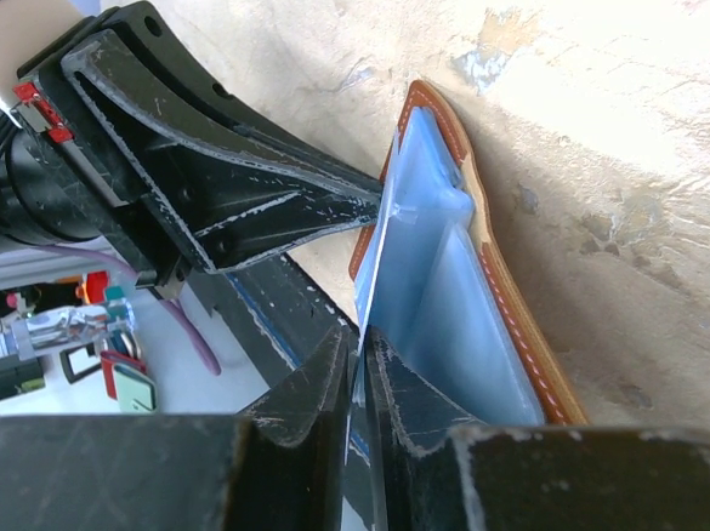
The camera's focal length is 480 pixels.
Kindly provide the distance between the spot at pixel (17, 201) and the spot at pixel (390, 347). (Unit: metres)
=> About 0.167 m apart.
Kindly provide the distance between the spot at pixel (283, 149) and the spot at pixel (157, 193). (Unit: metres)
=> About 0.051 m apart.
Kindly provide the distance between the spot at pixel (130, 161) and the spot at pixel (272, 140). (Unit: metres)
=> About 0.053 m apart.
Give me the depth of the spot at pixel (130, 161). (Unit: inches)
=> Roughly 6.8 in.
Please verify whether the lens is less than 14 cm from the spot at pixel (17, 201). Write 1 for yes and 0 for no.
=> 0
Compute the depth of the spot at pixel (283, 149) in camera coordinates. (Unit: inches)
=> It's 7.5 in away.
